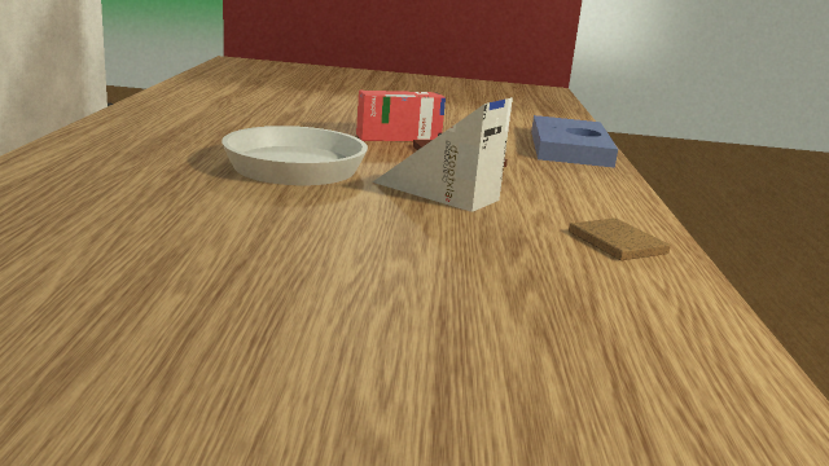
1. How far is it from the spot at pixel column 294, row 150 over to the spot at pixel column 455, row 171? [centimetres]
17.9
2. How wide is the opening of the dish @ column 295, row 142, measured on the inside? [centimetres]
11.6
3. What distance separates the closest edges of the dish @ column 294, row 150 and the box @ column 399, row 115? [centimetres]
6.1
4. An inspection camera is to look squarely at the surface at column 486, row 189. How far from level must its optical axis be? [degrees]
0
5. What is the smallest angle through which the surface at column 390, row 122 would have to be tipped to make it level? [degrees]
90
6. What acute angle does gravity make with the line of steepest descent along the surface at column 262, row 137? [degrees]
23
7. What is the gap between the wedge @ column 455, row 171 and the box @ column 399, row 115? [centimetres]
11.1
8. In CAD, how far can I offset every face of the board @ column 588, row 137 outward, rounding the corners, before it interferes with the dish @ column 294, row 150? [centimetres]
18.8
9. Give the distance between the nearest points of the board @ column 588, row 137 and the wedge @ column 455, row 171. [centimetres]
15.0
